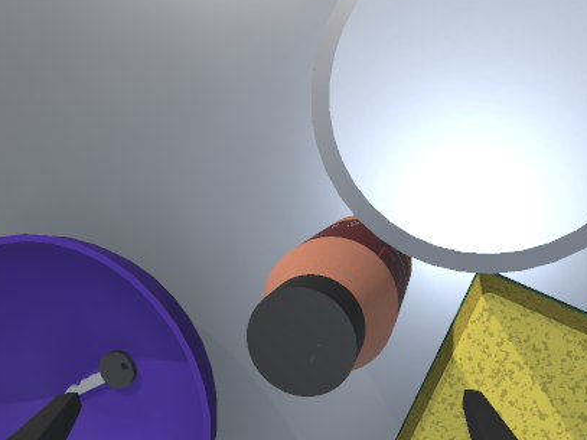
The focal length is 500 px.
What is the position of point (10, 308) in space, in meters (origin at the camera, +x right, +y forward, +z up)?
(-0.137, 0.256, -0.043)

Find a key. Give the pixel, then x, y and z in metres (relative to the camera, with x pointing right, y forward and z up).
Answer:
[110,372], at (-0.090, 0.255, -0.076)

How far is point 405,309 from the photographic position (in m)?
0.210

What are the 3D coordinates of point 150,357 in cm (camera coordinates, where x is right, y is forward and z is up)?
(-6.9, 25.0, -6.7)

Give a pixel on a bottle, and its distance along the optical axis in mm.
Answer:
[328,309], 125 mm

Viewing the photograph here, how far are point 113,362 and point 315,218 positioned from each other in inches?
4.97

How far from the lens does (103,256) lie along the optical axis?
0.655 feet

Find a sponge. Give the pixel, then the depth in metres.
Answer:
(540, 387), 0.160 metres

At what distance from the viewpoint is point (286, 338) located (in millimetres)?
130

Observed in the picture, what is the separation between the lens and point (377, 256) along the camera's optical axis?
0.513 ft

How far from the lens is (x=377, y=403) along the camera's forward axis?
8.70 inches

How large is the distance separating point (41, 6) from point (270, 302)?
0.200 metres

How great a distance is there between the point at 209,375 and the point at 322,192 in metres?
0.088

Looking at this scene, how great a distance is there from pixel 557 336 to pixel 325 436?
0.399ft

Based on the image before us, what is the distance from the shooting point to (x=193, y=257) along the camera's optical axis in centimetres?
23.9

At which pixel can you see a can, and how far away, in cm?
(499, 107), 6.6 cm

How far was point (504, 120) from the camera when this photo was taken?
0.217 ft

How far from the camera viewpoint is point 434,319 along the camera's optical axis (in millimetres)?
207

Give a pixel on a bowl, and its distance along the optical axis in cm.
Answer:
(51, 341), 26.6 cm
